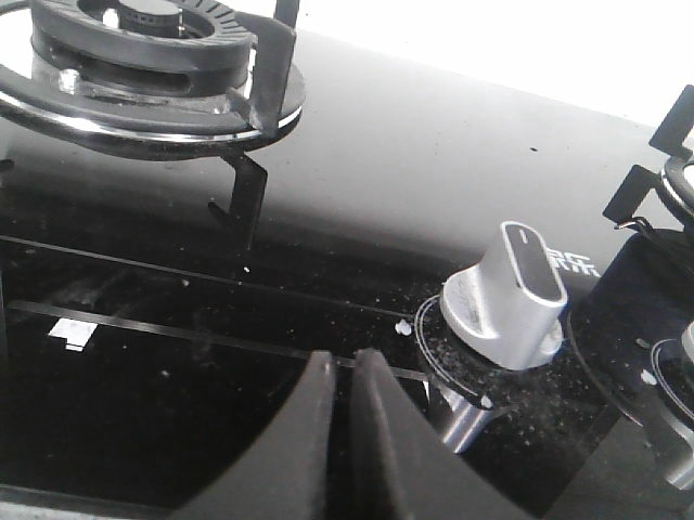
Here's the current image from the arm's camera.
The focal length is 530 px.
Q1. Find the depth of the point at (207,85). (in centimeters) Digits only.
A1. 27.7

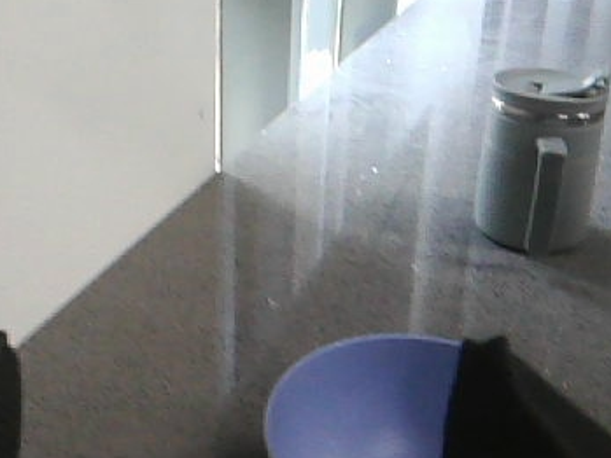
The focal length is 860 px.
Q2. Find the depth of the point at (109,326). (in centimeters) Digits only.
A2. 55.8

